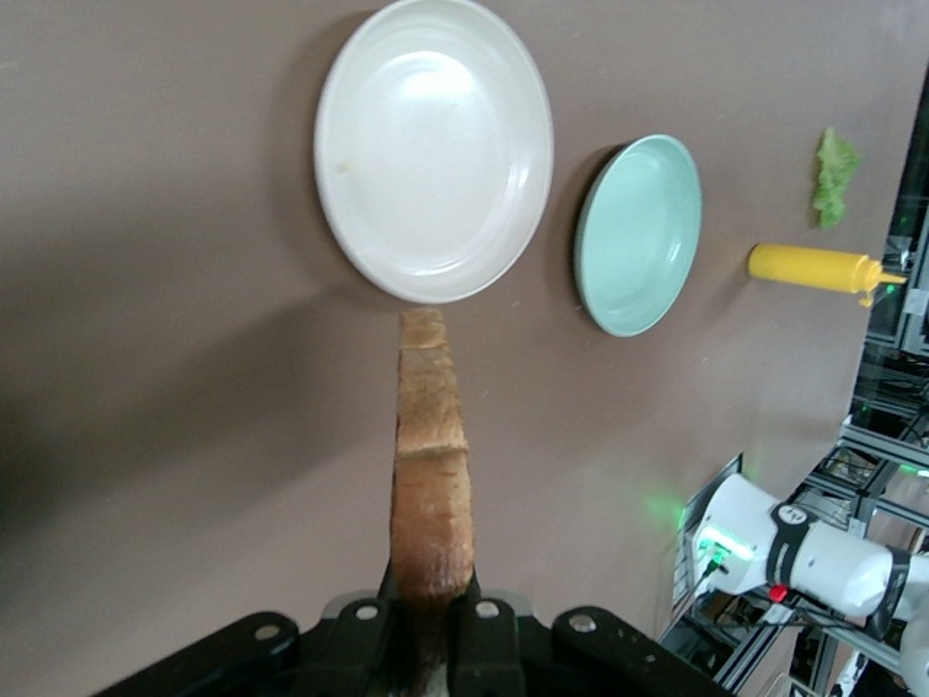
Input: Along the viewing direction, how far away is the bread slice at (431, 465) (centimetres)? Tell me briefly.
Output: Along the camera's viewing axis, the bread slice at (431, 465) is 13.3 cm out.
Input: Before the grasp: does the bread slice at (431, 465) fit within a 3.8 cm grip aperture? (yes/no)
Output: Yes.
Input: depth from camera for the empty beige plate at (434, 147)
(in centimetres) Tell me briefly.
Output: The distance between the lens and the empty beige plate at (434, 147) is 39.7 cm.
